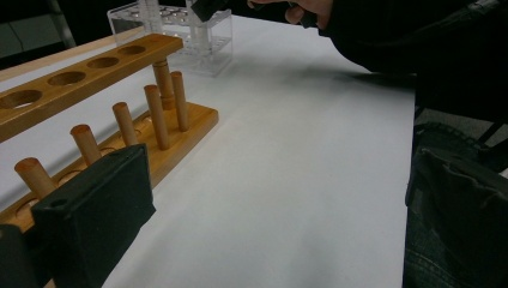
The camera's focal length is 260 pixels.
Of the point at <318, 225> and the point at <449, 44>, the point at <449, 44> is higher.
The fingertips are 8.7 cm off the work surface.
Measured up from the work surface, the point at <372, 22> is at 8.4 cm.
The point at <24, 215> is 1.5 cm above the work surface.
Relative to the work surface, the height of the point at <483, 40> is 7.3 cm.
